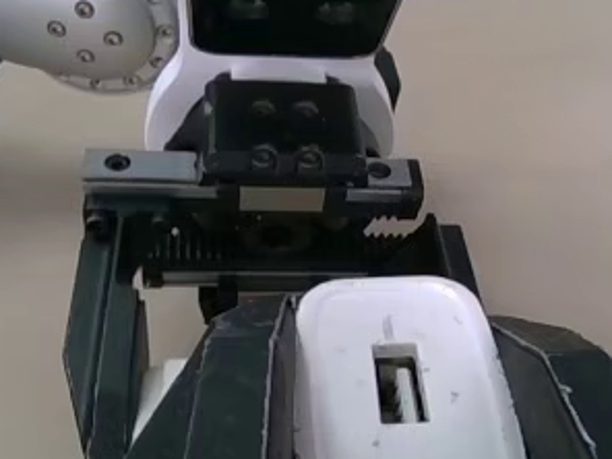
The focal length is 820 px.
Input: Which is closer to the camera if you compare the surface at (x=433, y=410) and the surface at (x=71, y=17)? Tell me briefly.
Output: It's the surface at (x=433, y=410).
Input: Using depth, how far is the surface at (x=408, y=288) from the surface at (x=133, y=5)? Tell me briefly.
Output: I'd say 19.3 cm.
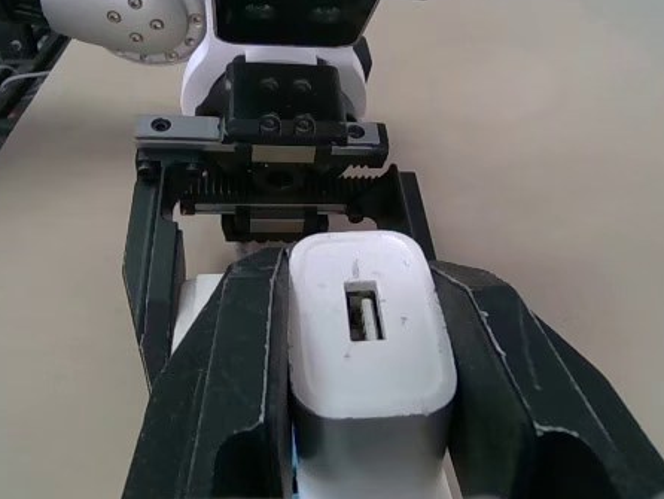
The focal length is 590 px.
Input: Which is closer to the camera if you compare the surface at (x=307, y=183) and the surface at (x=325, y=453)? Tell me briefly.
Output: It's the surface at (x=325, y=453).
Input: Using depth, how far is the surface at (x=506, y=383) from the surface at (x=325, y=453)? Tell me briefly.
Output: I'd say 2.7 cm.
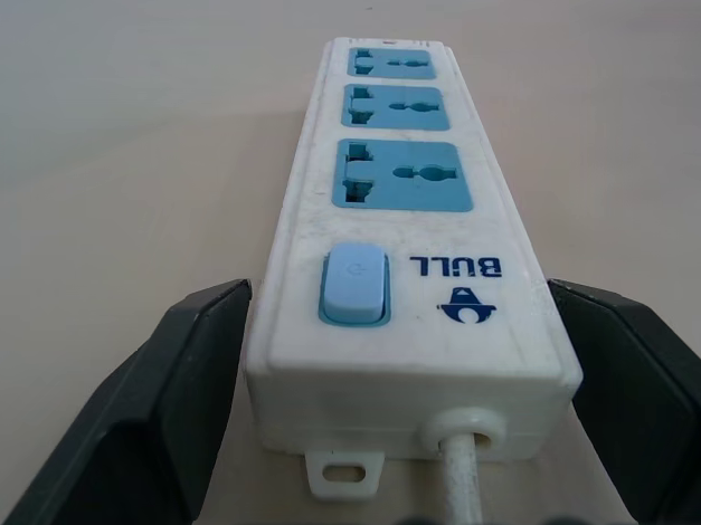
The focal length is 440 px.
Input: Which is closer to the camera if you compare the surface at (x=530, y=323) and the surface at (x=346, y=80)? Tell me briefly.
Output: It's the surface at (x=530, y=323).
Input: Using depth, how far is the surface at (x=514, y=409) from the surface at (x=346, y=80)? Tell me briefly.
Output: I'd say 11.7 cm.
